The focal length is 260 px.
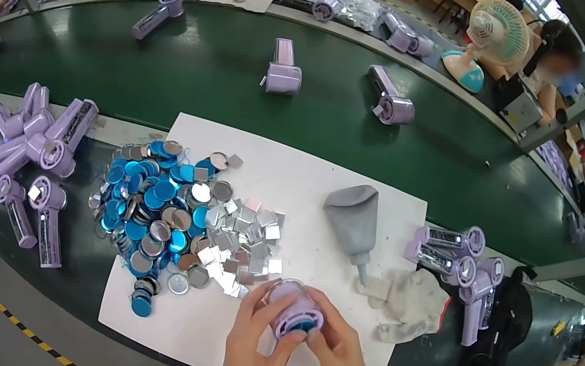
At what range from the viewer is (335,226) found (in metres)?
0.38

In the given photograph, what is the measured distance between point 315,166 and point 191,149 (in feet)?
0.66

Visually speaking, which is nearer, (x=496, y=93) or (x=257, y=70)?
(x=257, y=70)

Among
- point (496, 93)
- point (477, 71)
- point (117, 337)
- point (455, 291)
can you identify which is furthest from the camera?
point (496, 93)

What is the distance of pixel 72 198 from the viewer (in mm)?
320

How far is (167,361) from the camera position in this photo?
27.9cm

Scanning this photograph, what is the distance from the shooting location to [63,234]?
0.981 ft

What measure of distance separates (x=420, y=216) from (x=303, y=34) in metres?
0.50

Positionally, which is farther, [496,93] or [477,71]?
[496,93]

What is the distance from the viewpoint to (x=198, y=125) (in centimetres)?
39.6

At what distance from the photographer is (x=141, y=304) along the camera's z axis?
28.9cm

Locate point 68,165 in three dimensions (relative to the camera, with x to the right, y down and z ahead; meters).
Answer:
(-0.369, -0.037, 0.308)

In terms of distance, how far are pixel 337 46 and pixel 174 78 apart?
2.552 ft

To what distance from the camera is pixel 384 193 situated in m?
0.43

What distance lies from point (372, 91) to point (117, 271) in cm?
59.1

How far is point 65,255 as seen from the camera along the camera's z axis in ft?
0.96

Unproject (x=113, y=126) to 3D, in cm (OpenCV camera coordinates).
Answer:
(-30.9, -10.5, 36.6)

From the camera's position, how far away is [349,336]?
255mm

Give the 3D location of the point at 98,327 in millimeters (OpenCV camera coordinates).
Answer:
(-295, 221, 266)

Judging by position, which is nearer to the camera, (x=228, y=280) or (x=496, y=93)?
(x=228, y=280)

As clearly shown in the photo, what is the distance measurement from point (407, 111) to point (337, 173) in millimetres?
208

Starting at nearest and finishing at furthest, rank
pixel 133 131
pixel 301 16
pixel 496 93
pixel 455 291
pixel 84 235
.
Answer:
pixel 84 235 → pixel 133 131 → pixel 455 291 → pixel 301 16 → pixel 496 93

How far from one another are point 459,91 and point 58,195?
980 mm
